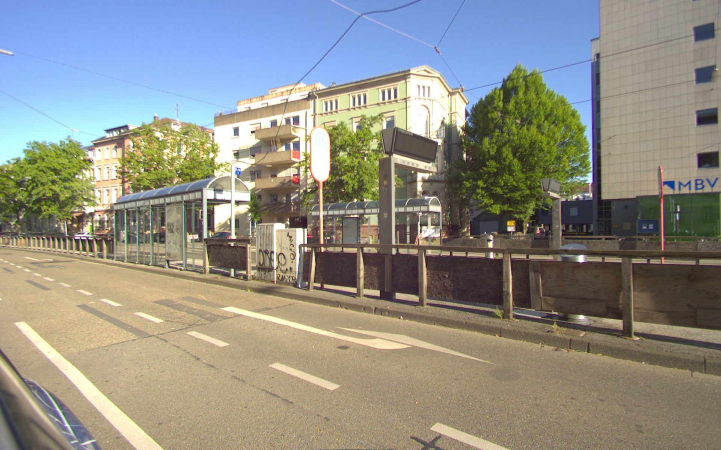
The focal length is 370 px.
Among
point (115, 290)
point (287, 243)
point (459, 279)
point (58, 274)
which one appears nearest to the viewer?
point (459, 279)

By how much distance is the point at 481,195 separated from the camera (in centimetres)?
2945

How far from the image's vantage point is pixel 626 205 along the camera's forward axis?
32805 millimetres

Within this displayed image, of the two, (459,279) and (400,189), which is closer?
(459,279)

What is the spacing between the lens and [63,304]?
7.78 metres

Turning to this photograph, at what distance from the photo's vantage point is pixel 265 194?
43625mm

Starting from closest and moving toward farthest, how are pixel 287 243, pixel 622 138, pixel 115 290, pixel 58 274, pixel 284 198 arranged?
pixel 287 243, pixel 115 290, pixel 58 274, pixel 622 138, pixel 284 198

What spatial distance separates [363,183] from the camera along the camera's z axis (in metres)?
33.1

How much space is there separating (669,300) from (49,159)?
67.7 meters

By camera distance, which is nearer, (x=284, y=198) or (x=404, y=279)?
(x=404, y=279)

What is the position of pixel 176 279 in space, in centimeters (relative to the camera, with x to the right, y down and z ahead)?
(-531, 162, 1115)

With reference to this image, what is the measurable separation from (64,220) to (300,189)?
5087 cm

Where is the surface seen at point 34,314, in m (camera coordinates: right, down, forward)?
(-5.81, 1.61, 6.80)

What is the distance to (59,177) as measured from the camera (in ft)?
175

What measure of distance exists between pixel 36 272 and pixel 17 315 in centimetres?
949

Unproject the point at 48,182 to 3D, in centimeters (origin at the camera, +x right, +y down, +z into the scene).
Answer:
(-4215, -548, 5154)

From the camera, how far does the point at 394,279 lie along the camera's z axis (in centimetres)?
680

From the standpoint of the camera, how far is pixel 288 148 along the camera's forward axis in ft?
144

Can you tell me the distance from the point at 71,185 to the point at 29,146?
7782mm

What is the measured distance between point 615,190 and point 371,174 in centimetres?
2181

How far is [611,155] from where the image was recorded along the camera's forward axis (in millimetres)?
33219

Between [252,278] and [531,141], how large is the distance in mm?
24872

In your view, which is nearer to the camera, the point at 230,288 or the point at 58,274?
the point at 230,288
